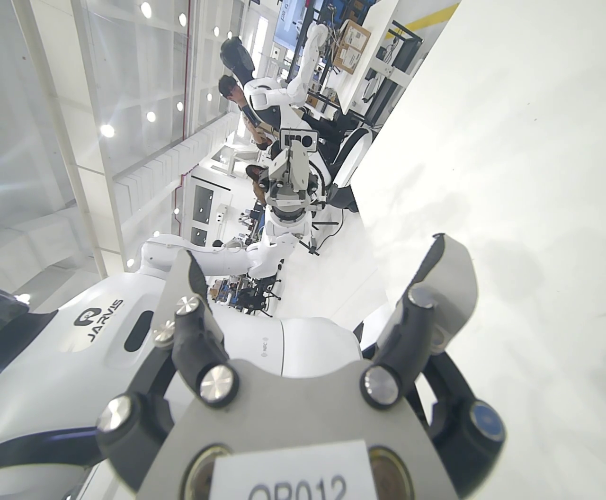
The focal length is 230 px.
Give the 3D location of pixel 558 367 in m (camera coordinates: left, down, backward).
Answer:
(-0.184, 0.096, -0.155)

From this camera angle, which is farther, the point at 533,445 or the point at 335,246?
the point at 335,246

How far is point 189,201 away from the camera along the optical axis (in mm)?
5386

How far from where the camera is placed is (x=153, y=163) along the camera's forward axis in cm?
408.2

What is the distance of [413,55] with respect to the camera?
2.01 metres

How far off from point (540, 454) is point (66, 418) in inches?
19.68

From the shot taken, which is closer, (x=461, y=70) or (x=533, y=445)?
(x=533, y=445)

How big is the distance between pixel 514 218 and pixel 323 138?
2288 millimetres

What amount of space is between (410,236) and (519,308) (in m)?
0.17

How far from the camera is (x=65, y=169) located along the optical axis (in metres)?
2.99

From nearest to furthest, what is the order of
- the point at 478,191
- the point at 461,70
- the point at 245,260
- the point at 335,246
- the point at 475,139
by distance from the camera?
the point at 478,191
the point at 475,139
the point at 461,70
the point at 245,260
the point at 335,246

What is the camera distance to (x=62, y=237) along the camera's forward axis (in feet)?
10.98

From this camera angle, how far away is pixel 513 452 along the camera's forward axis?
16.0cm

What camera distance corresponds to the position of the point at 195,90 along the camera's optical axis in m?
4.65

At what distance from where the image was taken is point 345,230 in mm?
2267

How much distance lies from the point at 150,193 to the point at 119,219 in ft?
2.89

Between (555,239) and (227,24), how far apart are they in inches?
263.68

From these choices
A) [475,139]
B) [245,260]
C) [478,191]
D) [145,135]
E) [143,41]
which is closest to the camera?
[478,191]

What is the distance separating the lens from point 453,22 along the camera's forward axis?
0.42 m

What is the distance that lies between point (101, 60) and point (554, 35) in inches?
182.92

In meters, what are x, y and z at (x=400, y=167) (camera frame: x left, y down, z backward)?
(-0.191, -0.142, -0.436)

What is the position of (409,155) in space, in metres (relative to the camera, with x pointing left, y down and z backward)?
(-0.202, -0.161, -0.422)

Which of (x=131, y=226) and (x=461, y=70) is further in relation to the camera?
(x=131, y=226)
